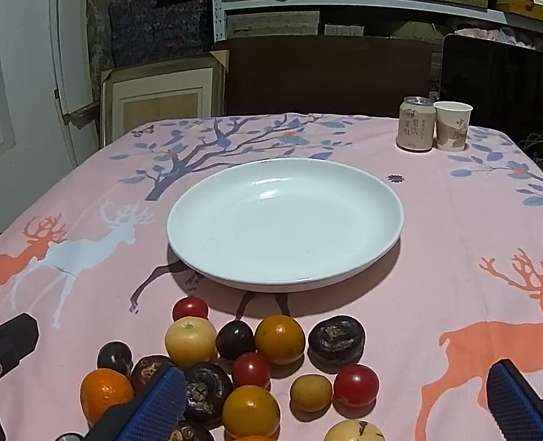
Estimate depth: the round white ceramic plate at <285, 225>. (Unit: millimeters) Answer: 430 millimeters
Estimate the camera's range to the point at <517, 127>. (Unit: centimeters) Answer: 121.5 centimeters
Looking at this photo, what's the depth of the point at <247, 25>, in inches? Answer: 57.7 inches
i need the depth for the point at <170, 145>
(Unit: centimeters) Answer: 72.6 centimeters
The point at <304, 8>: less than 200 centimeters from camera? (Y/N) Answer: Y
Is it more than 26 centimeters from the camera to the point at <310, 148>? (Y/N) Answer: Y
